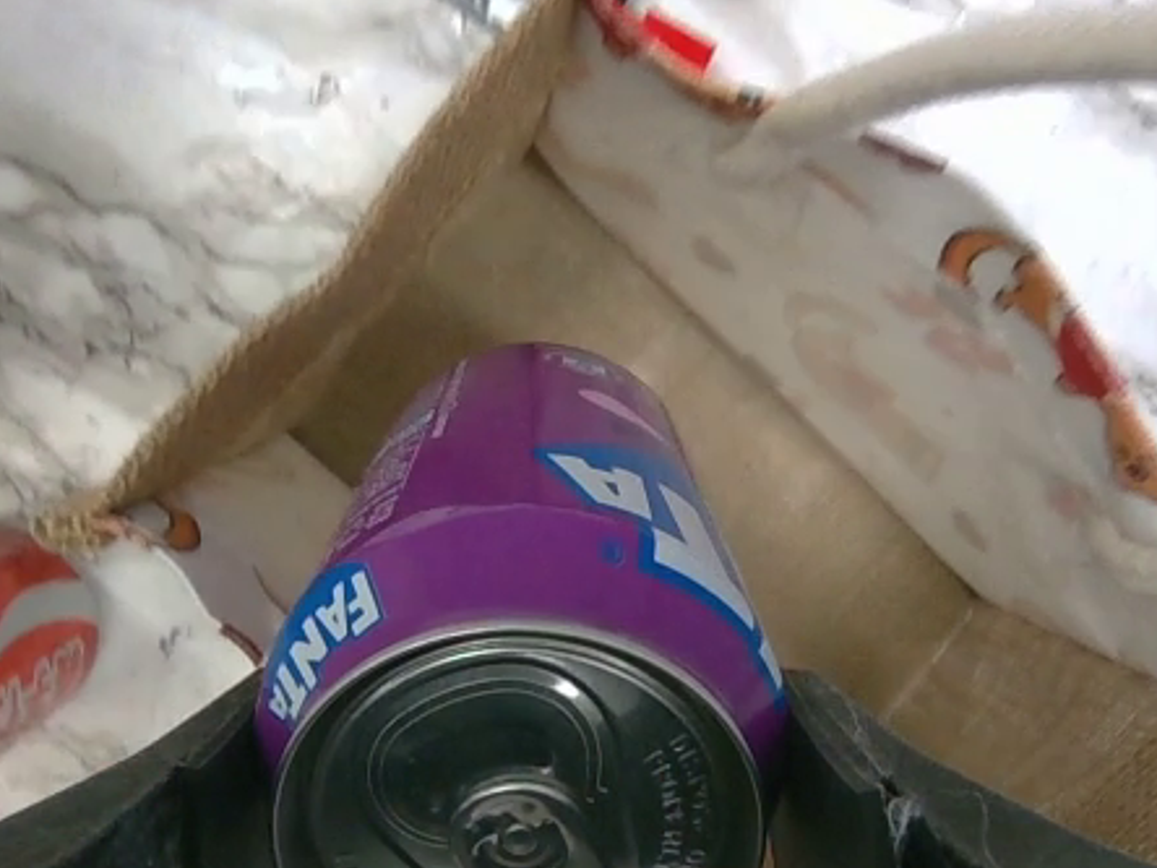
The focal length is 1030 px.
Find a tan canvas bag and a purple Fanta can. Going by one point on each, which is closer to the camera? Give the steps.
Tan canvas bag: pixel (485, 246), depth ≈ 31.0 cm
Purple Fanta can: pixel (519, 710), depth ≈ 11.0 cm
Comparison: 11.0 < 31.0
Answer: purple Fanta can
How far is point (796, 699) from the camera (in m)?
0.126
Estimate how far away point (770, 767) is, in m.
0.120
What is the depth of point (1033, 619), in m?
0.294
